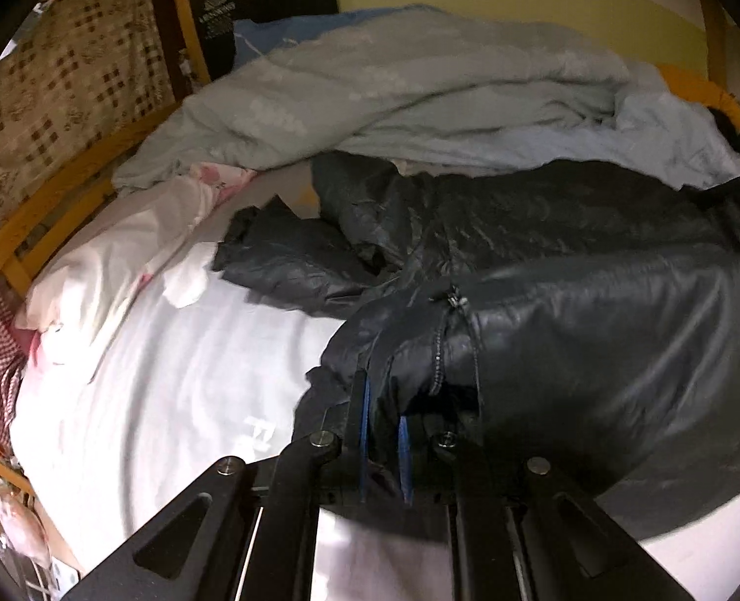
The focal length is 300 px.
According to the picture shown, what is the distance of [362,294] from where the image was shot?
8.97 inches

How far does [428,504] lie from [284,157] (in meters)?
0.605

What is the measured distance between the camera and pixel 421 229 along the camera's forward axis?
22.4 centimetres

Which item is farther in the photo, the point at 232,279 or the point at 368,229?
the point at 232,279

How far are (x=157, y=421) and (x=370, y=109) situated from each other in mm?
542

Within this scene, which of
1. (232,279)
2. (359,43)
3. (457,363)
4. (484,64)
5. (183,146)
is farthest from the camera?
(183,146)

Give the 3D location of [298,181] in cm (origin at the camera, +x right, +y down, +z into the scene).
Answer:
(-12.5, -20.8, 49.0)

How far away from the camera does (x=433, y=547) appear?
114mm

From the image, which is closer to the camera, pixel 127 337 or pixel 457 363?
pixel 457 363

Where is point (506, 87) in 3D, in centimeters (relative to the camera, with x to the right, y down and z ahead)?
(25.1, -40.0, 41.9)

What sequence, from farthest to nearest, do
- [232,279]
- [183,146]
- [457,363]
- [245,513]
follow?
1. [183,146]
2. [232,279]
3. [457,363]
4. [245,513]

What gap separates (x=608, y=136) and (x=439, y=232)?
41.3cm

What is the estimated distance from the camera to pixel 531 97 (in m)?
0.413

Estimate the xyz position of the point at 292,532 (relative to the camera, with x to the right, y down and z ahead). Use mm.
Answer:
(-16, 47, 47)

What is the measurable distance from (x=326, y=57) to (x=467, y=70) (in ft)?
0.938

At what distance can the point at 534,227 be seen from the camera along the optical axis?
0.804ft

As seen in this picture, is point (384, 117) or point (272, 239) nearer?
point (272, 239)

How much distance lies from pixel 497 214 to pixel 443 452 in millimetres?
236

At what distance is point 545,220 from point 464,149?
0.245 m

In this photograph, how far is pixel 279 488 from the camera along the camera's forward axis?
2.34 inches

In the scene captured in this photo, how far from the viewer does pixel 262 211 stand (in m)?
0.325

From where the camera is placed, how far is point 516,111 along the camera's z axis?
41.9 cm

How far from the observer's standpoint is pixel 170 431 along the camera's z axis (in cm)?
18.6
